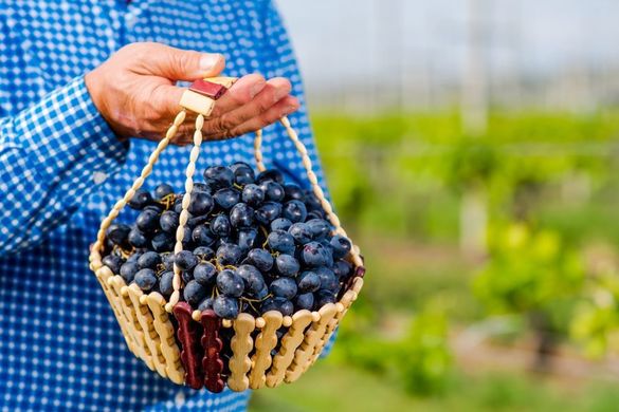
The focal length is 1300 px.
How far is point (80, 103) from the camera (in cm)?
105.9
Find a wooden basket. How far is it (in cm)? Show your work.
Pixel: (204, 331)
Edges: (185, 92), (244, 388)
Span in the image = √((244 - 185)² + (388 - 92)²) = 302 px
Real span ≈ 23.9 cm
Distance from the camera = focal length · real span / span in the image = 1300 · 23.9 / 302 = 102.9 cm
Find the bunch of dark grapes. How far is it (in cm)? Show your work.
Pixel: (234, 245)
Edges: (107, 235), (346, 254)
Span in the image = √((346 - 107)² + (254 - 235)²) = 240 px
Real span ≈ 19.1 cm
Distance from the camera = focal length · real span / span in the image = 1300 · 19.1 / 240 = 103.5 cm
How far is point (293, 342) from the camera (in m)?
1.028
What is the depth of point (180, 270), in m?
1.011
